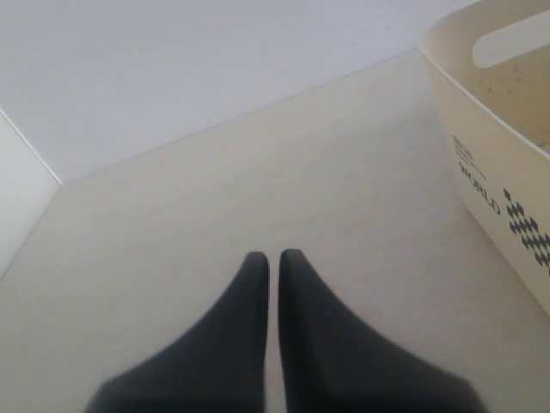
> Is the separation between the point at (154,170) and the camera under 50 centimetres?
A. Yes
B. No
B
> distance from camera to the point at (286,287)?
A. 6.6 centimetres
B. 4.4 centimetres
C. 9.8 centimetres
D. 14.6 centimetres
C
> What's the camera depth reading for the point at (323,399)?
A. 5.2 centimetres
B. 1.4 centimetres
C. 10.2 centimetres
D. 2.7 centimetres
A
